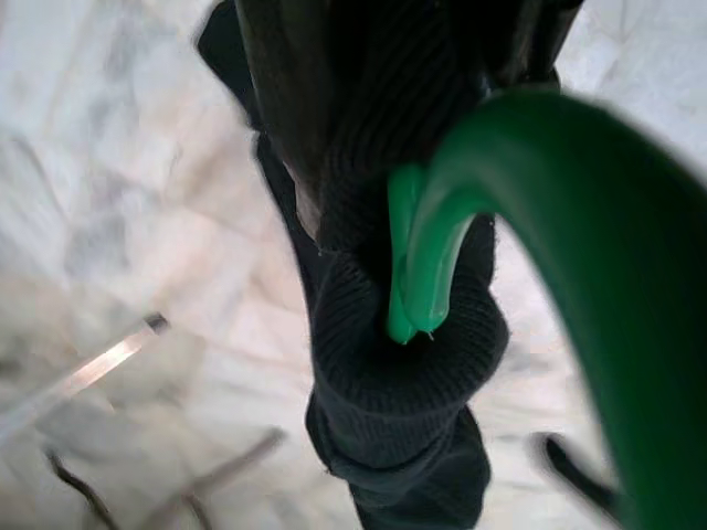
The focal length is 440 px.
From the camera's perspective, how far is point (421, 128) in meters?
0.085

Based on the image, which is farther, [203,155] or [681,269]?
[203,155]

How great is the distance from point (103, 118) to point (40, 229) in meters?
0.281

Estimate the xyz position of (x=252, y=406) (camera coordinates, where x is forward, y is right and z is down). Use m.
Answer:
(1.027, -0.238, 0.307)

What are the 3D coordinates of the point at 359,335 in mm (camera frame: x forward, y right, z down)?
(94, 1, 13)

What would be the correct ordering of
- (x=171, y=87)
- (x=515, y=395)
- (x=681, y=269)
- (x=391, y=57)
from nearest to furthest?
1. (x=681, y=269)
2. (x=391, y=57)
3. (x=171, y=87)
4. (x=515, y=395)

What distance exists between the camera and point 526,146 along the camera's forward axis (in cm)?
6.1

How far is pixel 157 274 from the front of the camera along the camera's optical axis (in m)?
0.896

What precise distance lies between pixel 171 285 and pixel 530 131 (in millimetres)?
934

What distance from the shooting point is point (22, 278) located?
92.3 cm

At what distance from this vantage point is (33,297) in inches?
36.98

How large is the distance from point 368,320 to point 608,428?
50mm

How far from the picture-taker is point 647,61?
66.9 centimetres

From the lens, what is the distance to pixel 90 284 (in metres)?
0.916

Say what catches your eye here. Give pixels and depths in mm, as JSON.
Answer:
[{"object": "green hook", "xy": [443, 243], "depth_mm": 85}]

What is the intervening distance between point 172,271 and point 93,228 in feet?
0.568

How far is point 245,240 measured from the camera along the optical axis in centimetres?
85.2

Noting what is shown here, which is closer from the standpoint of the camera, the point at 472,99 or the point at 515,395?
the point at 472,99
